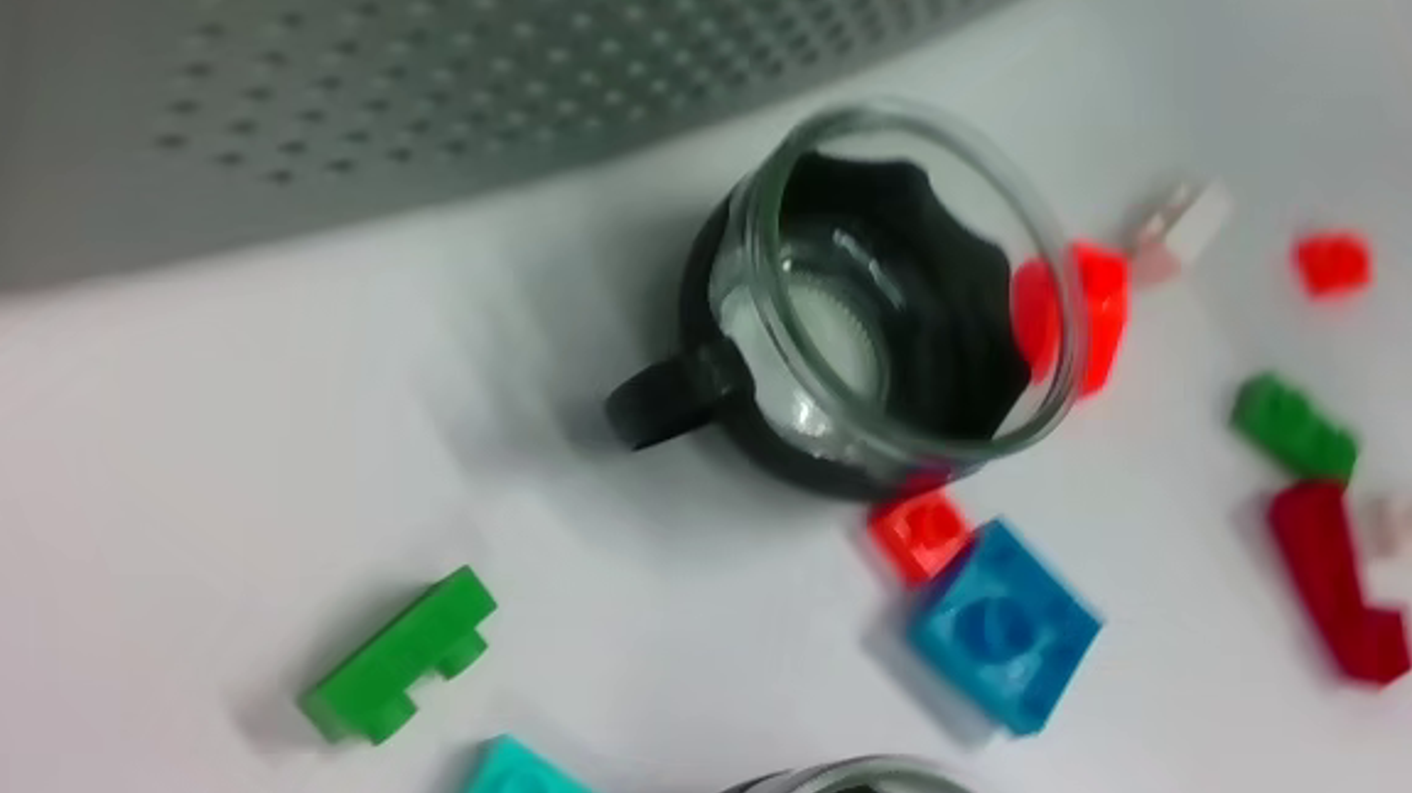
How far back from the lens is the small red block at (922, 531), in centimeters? The camera is 30.9 cm from the small red block at (922, 531).
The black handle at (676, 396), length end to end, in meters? It comes to about 0.027 m.
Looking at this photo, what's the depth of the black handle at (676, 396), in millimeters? 271 mm or so.
